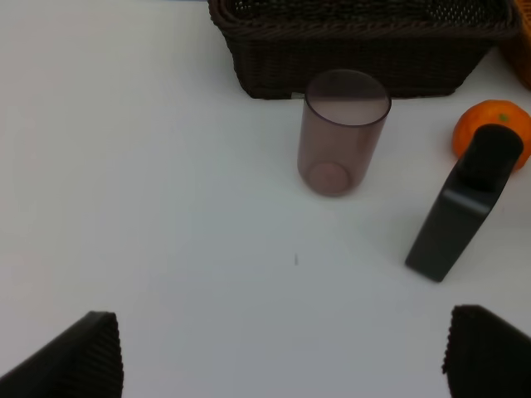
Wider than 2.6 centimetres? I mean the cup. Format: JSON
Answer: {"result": true}
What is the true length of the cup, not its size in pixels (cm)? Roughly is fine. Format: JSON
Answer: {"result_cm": 11}
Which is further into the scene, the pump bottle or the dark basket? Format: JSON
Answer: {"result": "dark basket"}
